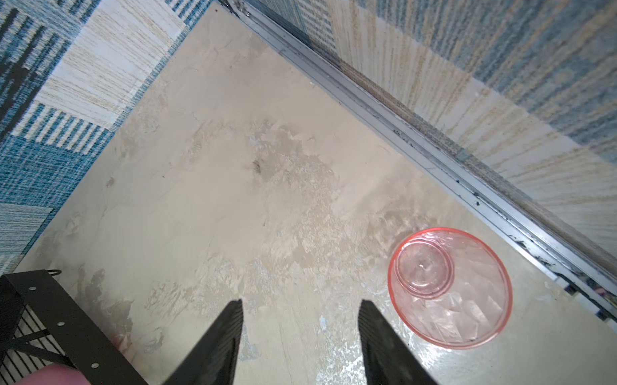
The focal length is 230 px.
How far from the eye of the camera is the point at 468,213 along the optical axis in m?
0.256

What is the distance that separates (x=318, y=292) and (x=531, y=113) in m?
0.260

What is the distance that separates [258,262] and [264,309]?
57 mm

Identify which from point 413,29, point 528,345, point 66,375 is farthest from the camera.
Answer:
point 66,375

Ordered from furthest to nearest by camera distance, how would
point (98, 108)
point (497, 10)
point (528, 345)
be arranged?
1. point (98, 108)
2. point (528, 345)
3. point (497, 10)

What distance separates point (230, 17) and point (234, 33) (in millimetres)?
34

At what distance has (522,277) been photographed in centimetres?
23.9

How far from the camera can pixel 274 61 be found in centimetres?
35.3

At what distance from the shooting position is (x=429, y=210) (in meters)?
0.268

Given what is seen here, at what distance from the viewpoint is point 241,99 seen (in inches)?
14.22

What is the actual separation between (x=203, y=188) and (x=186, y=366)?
0.331m

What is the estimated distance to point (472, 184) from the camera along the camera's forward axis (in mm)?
297

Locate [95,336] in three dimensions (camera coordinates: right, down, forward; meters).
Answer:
(-0.328, 0.207, 0.338)

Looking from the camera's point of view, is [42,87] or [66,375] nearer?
[66,375]

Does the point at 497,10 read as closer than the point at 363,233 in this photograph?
Yes

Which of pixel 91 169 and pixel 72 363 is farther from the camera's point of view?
pixel 91 169

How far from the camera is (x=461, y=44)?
6.62 inches

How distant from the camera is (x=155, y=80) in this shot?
0.420m

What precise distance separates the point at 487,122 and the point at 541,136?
42mm

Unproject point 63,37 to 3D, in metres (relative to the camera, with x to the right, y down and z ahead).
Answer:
(-0.375, -0.223, 0.327)

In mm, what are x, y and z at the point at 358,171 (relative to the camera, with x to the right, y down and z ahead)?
(65, -26, 296)

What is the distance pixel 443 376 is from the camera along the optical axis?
247 millimetres

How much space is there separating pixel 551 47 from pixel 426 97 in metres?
0.125
